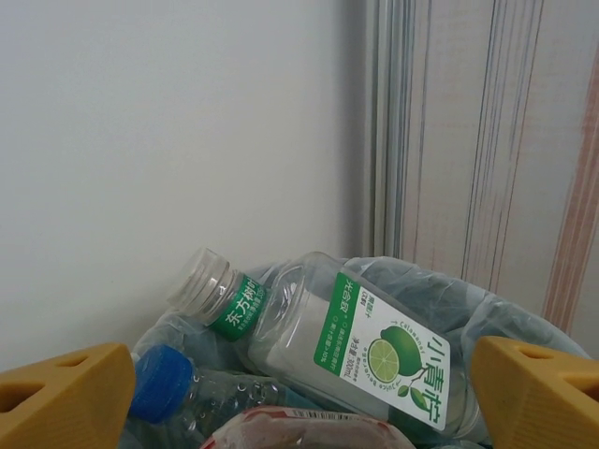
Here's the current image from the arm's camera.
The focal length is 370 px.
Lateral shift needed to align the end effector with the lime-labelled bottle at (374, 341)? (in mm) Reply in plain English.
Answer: The off-center distance of the lime-labelled bottle at (374, 341) from the gripper centerline is 41 mm right.
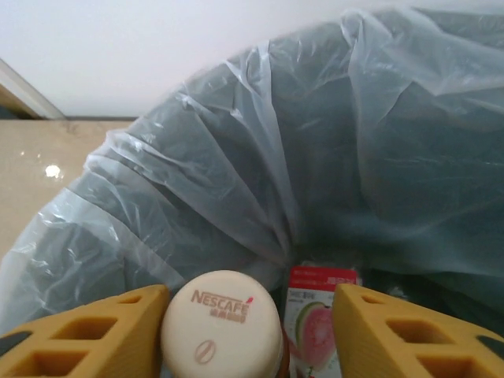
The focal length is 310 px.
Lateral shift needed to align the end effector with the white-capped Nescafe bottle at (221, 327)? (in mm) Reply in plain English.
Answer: The off-center distance of the white-capped Nescafe bottle at (221, 327) from the gripper centerline is 8 mm left.
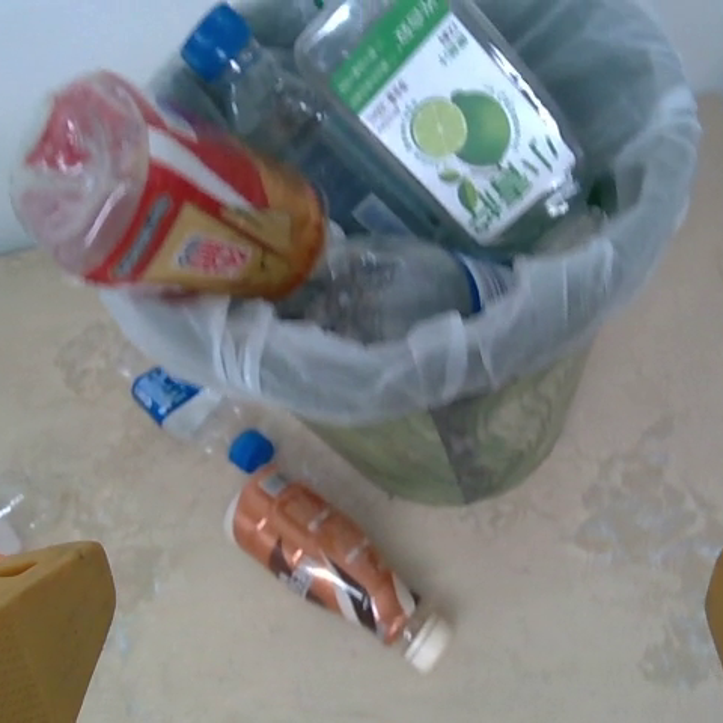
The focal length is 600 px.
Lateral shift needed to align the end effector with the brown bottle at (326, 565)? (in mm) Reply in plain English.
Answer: The off-center distance of the brown bottle at (326, 565) from the gripper centerline is 52 mm left.
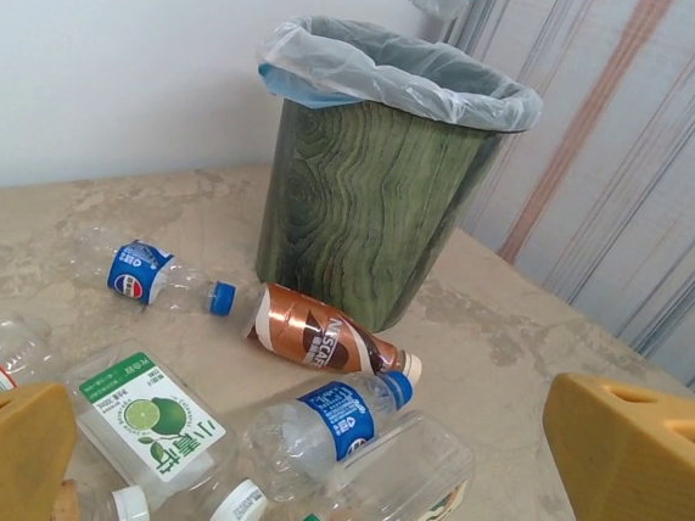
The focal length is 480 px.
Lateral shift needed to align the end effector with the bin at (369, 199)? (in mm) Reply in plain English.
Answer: The off-center distance of the bin at (369, 199) from the gripper centerline is 55 mm right.
